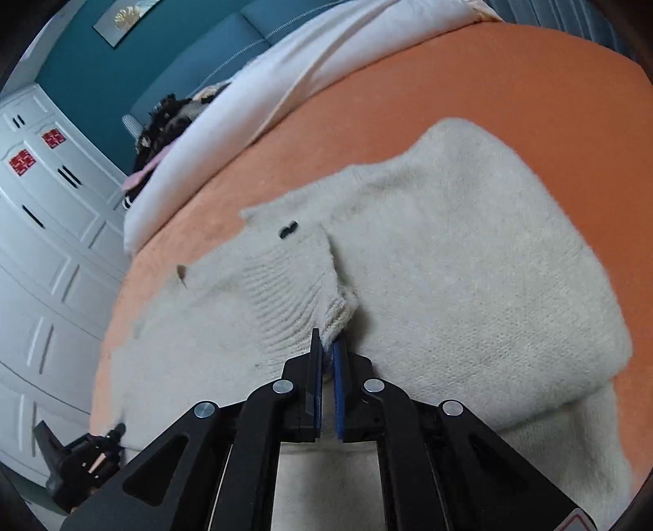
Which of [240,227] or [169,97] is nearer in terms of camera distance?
[240,227]

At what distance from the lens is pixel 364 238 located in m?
0.163

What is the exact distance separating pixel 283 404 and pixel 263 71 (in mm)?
725

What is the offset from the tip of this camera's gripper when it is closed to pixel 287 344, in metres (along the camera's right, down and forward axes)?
(-0.025, 0.007, 0.020)

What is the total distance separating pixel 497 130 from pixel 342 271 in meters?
0.183

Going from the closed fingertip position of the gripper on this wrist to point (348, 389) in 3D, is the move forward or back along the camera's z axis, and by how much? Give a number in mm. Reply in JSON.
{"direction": "back", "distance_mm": 49}

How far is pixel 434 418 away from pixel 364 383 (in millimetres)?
27

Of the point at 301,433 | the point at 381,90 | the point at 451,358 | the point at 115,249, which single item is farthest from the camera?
the point at 115,249

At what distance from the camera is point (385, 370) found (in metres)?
0.108

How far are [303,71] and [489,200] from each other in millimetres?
617

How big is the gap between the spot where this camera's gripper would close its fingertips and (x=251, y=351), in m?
0.067

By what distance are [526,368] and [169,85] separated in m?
1.816

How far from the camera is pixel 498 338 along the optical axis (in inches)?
3.46

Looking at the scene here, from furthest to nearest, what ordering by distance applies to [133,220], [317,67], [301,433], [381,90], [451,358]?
[133,220], [317,67], [381,90], [451,358], [301,433]

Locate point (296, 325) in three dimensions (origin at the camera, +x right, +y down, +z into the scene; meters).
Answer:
(-0.019, 0.032, 0.153)

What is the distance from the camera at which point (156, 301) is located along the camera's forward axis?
1.077 feet

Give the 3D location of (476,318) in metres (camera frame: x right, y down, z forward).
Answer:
(0.067, 0.020, 0.099)

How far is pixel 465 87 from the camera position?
0.219 metres

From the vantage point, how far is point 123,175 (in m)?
1.354

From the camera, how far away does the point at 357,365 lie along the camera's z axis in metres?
0.097

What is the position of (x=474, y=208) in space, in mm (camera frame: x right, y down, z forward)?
(83, -37, 123)

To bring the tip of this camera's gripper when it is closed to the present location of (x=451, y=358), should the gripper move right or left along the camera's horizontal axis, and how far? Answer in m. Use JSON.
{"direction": "right", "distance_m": 0.052}

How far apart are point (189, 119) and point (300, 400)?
100.6 cm

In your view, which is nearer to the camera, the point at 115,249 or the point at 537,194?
the point at 537,194

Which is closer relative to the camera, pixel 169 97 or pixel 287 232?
pixel 287 232

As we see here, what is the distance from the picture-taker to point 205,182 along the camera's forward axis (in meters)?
0.581

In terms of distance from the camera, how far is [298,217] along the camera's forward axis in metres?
0.222
